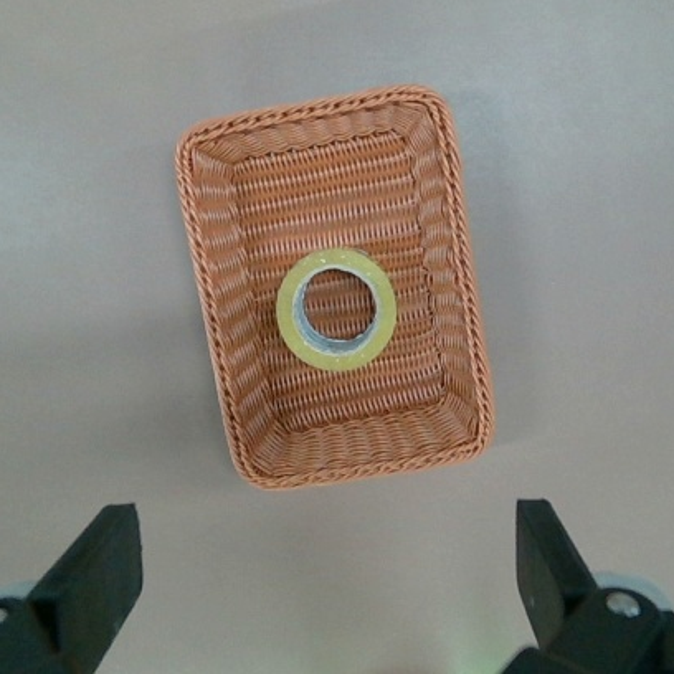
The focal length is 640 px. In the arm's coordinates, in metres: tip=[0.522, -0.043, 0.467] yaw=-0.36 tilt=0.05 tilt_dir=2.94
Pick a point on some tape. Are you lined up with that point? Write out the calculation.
Tape: at (286, 311)
Going straight down, the gripper lands at: (378, 288)
Offset right in the image ≈ -0.083 m
Offset up in the image ≈ -0.020 m
Image right, in the arm's axes = (cos(yaw), sin(yaw)) = (cos(-0.36), sin(-0.36)) = (0.936, -0.352)
Image up, in the arm's axes = (-sin(yaw), cos(yaw)) = (0.352, 0.936)
Move = offset right × image right + offset up × image up = -0.083 × (0.936, -0.352) + (-0.020) × (0.352, 0.936) = (-0.085, 0.010) m
Goal = tip + move = (0.522, -0.043) + (-0.085, 0.010) = (0.437, -0.033) m
Distance to move = √((-0.085)² + 0.010²) = 0.086 m
Lined up (within 0.02 m)? 0.086 ≥ 0.02, so no
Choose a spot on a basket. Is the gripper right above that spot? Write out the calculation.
Basket: at (458, 261)
Going straight down, the gripper lands at: (378, 288)
Offset right in the image ≈ 0.071 m
Offset up in the image ≈ 0.025 m
Image right, in the arm's axes = (cos(yaw), sin(yaw)) = (cos(-0.36), sin(-0.36)) = (0.936, -0.352)
Image up, in the arm's axes = (-sin(yaw), cos(yaw)) = (0.352, 0.936)
Move = offset right × image right + offset up × image up = 0.071 × (0.936, -0.352) + 0.025 × (0.352, 0.936) = (0.075, -0.002) m
Goal = tip + move = (0.522, -0.043) + (0.075, -0.002) = (0.597, -0.045) m
Distance to move = √(0.075² + (-0.002)²) = 0.075 m
Lined up (within 0.02 m)? 0.075 ≥ 0.02, so no
